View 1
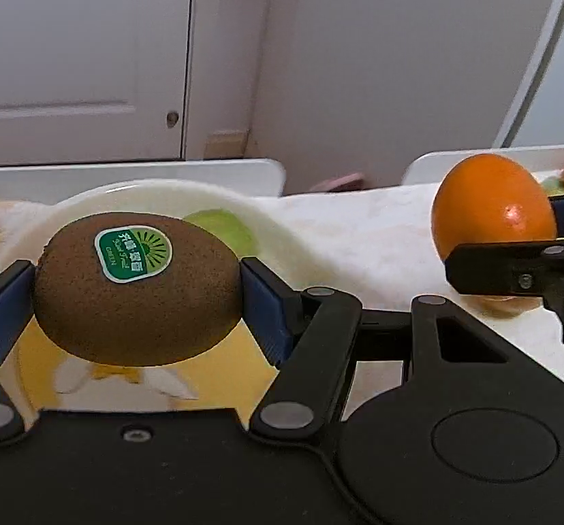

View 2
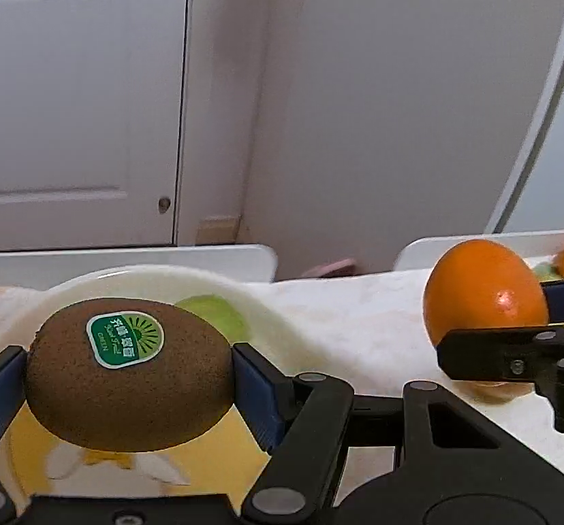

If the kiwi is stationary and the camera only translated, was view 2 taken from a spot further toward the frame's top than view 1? Yes.
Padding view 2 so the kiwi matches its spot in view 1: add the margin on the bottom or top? Bottom.
